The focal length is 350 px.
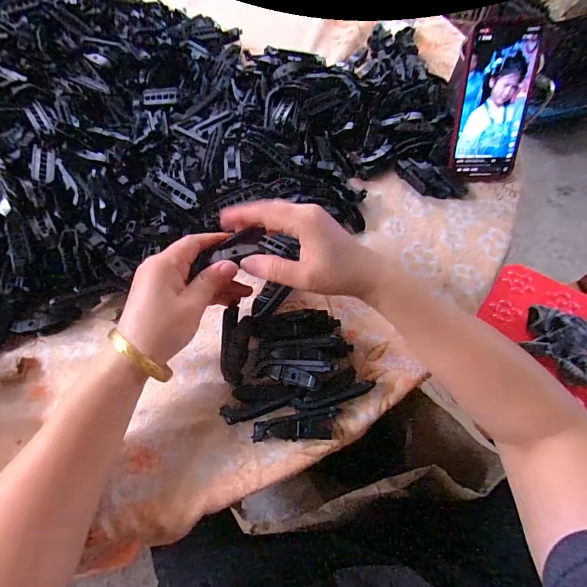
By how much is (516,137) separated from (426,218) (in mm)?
134

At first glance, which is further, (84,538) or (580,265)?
(580,265)

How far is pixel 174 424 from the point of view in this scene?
29.7cm

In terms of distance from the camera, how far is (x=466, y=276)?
364 millimetres

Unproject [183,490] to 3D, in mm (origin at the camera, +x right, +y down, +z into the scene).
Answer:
(-87, 156, 275)

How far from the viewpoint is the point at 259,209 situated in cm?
27.9

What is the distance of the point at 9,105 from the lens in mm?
375

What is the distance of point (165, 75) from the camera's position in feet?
1.543

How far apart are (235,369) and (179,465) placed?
88 mm

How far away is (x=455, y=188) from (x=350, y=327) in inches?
8.79

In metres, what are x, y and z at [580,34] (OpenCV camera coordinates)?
(0.900, -0.813, 1.090)

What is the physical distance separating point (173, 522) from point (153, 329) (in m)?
0.153

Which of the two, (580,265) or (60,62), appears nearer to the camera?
(60,62)

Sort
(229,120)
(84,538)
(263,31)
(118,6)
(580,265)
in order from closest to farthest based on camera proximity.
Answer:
(84,538), (229,120), (118,6), (263,31), (580,265)

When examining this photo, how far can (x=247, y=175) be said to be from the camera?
1.216 ft

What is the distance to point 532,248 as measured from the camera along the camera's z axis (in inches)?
44.58

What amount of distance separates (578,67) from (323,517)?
61.22 inches

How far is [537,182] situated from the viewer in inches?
49.29

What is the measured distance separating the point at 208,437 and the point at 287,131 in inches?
13.53

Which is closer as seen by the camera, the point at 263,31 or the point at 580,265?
the point at 263,31

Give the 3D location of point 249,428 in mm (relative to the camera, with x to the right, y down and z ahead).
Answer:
(-38, 116, 298)

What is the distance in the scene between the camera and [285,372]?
297 mm

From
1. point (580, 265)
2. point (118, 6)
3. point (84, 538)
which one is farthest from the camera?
point (580, 265)
